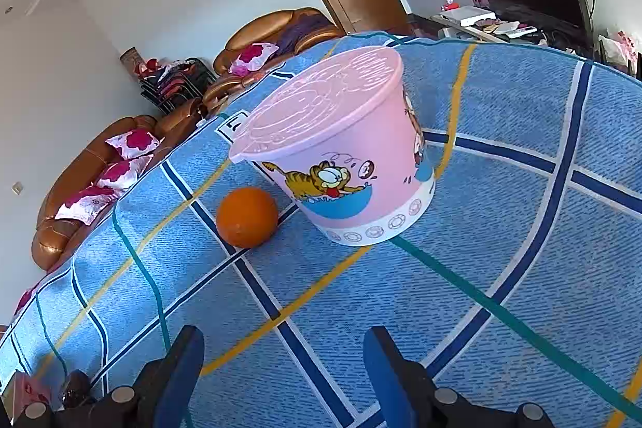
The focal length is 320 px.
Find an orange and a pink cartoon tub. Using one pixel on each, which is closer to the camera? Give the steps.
Orange: pixel (247, 212), depth ≈ 22.0 cm
Pink cartoon tub: pixel (339, 138), depth ≈ 12.6 cm
Compare the depths: 12.6 < 22.0
Closer: pink cartoon tub
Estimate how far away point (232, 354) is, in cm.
17.6
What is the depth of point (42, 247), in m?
1.90
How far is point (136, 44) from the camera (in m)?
3.25
